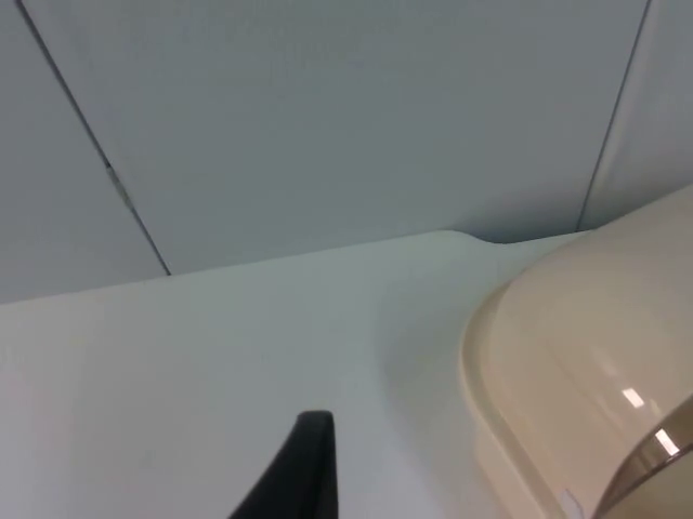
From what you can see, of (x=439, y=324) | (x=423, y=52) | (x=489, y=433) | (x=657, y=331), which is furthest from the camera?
(x=439, y=324)

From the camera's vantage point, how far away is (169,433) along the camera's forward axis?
1.736 ft

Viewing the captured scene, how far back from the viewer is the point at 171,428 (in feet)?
1.74

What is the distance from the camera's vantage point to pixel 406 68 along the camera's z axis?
47.2cm

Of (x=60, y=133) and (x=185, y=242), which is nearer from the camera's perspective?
(x=60, y=133)

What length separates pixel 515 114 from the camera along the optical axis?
1.728 feet

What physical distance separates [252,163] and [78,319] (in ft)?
0.74

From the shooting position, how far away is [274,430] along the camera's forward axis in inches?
20.61

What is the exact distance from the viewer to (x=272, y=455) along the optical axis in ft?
1.68

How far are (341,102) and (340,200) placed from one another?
0.11 m

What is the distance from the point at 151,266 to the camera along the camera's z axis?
608mm

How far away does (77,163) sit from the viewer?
0.49 meters

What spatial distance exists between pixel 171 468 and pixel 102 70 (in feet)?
0.96

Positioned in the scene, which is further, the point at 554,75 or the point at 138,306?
the point at 138,306

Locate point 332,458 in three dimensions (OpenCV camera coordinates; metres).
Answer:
(-0.004, 0.040, 0.143)

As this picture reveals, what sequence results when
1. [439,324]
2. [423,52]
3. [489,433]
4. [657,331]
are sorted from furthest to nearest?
[439,324], [423,52], [489,433], [657,331]

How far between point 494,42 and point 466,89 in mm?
41

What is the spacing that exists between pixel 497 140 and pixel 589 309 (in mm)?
263

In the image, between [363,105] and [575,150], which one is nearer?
[363,105]

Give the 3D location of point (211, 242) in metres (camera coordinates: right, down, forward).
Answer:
(-0.124, -0.026, 0.593)

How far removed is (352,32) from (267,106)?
0.08 metres

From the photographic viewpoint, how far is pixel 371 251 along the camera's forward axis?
0.62 metres

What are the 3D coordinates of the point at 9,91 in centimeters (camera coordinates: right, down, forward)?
(-22.1, -11.7, 43.5)
